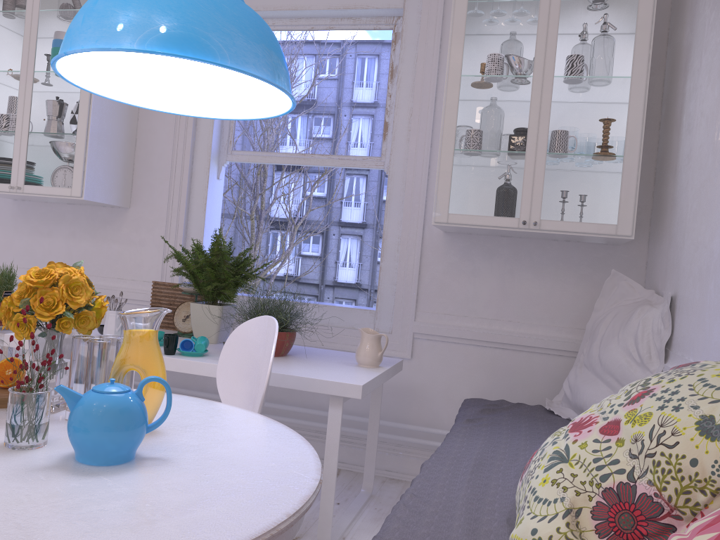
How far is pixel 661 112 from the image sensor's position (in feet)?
9.31

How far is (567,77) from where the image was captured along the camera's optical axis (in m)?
2.58

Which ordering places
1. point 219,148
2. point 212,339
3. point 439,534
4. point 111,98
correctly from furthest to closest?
point 219,148 → point 212,339 → point 111,98 → point 439,534

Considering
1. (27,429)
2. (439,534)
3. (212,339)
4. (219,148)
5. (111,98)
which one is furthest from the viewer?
(219,148)

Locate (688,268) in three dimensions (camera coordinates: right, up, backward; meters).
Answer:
(1.12, 0.01, -2.12)

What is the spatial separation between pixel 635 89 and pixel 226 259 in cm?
185

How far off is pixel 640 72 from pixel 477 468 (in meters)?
1.74

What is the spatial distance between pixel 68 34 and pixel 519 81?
6.08ft

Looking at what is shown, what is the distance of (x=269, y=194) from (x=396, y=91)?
393 centimetres

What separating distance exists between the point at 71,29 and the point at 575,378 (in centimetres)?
220

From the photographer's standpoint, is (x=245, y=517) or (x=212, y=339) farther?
(x=212, y=339)

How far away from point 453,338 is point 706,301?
135cm

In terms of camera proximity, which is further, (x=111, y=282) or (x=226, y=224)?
(x=226, y=224)

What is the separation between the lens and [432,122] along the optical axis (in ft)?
10.2

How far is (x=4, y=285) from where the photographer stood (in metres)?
3.18

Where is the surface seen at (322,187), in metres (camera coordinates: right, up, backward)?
(-0.41, 0.90, -6.79)

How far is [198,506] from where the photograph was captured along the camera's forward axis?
3.19 feet

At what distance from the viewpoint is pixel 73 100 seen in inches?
126

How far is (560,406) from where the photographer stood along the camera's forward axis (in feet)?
8.86

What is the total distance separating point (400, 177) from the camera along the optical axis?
3196 millimetres

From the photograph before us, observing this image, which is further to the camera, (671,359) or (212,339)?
(212,339)

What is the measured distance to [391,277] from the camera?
10.5 ft

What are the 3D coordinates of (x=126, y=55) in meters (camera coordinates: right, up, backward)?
(-0.62, 0.57, -1.66)
